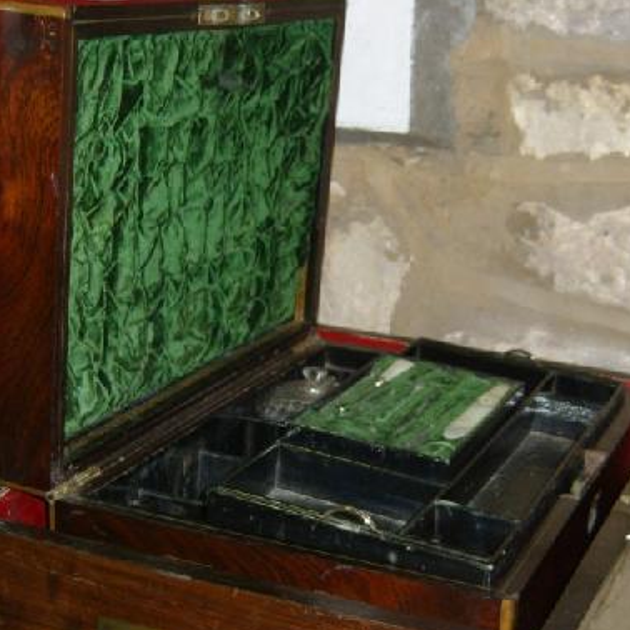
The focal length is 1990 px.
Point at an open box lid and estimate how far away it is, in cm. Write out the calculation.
Location: (149, 214)
Endpoints: (39, 487), (232, 0)
Span in the image = sqrt((232 - 39)^2 + (487 - 0)^2) = 524 px
Actual span ≈ 24.3 cm
Distance = focal length * actual span / span in the image = 1990 * 24.3 / 524 = 92.3 cm
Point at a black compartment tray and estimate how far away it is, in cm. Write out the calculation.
Location: (374, 494)
Endpoints: (99, 494), (584, 469)
Span in the image = sqrt((584 - 99)^2 + (494 - 469)^2) = 486 px
Actual span ≈ 23.1 cm
Distance = focal length * actual span / span in the image = 1990 * 23.1 / 486 = 94.6 cm
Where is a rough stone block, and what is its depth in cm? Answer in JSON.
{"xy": [594, 117], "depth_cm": 108.2}
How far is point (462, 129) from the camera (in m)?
1.114
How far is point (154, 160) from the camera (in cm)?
92.4
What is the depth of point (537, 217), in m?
1.111
